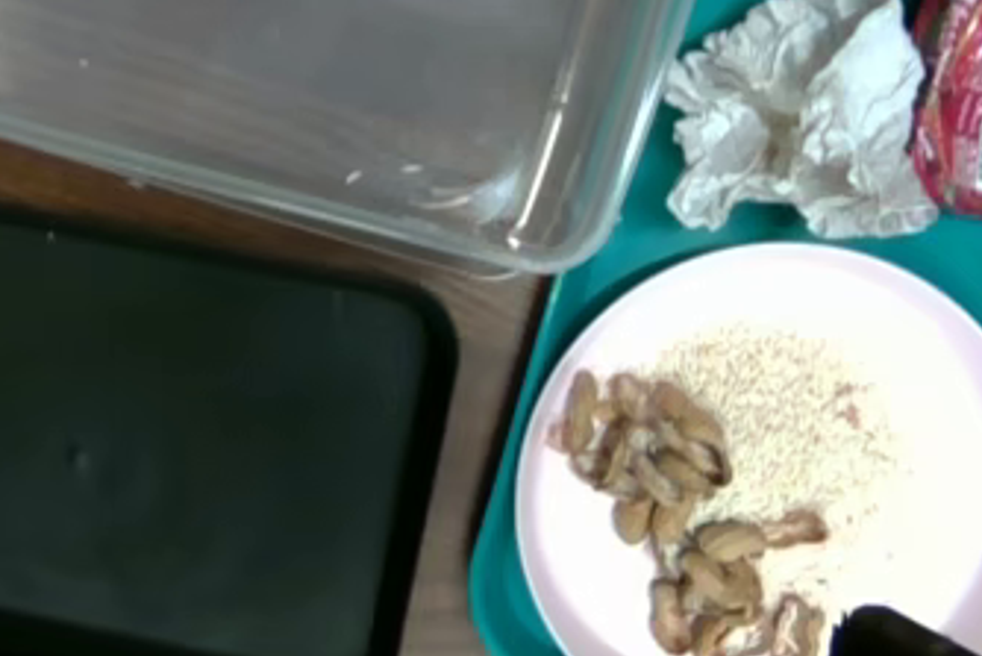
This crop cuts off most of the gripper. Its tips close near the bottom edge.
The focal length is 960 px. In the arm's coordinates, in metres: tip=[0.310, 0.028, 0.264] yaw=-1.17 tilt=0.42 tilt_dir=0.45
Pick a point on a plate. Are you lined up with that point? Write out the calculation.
Plate: at (827, 292)
Where the gripper would land: (388, 369)
Gap right in the image ≈ 0.158 m
Gap up in the image ≈ 0.031 m
Image right, in the arm's axes = (cos(yaw), sin(yaw)) = (cos(-1.17), sin(-1.17)) = (0.390, -0.921)
Image up, in the arm's axes = (-sin(yaw), cos(yaw)) = (0.921, 0.390)
Move = gap right × image right + gap up × image up = 0.158 × (0.390, -0.921) + 0.031 × (0.921, 0.390) = (0.090, -0.133) m
Target = tip + move = (0.310, 0.028) + (0.090, -0.133) = (0.400, -0.105) m
Length of the move = √(0.090² + (-0.133)²) = 0.161 m
Lined up (within 0.02 m)? 0.161 ≥ 0.02, so no
